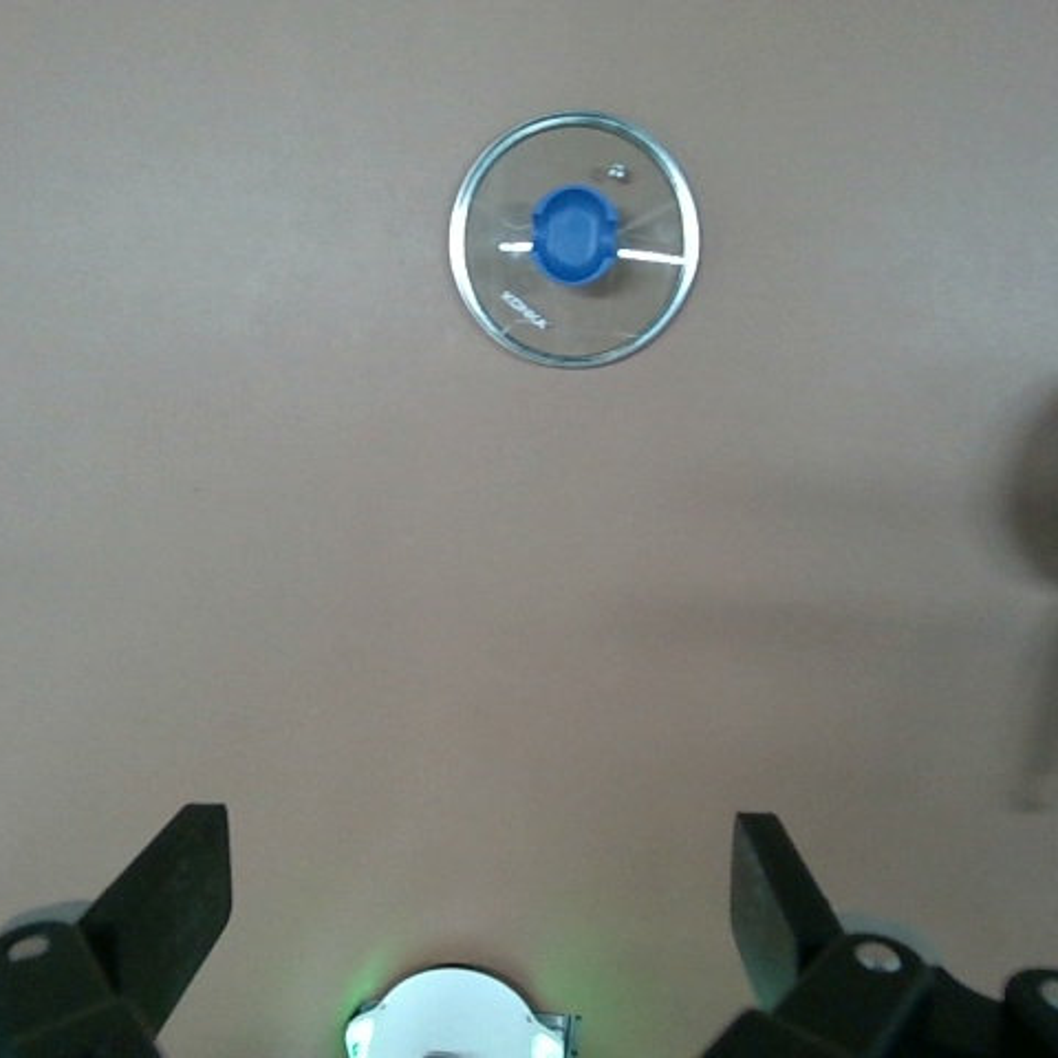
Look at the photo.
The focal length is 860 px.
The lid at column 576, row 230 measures 6.8 inches across.
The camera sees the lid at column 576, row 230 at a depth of 21.4 inches.
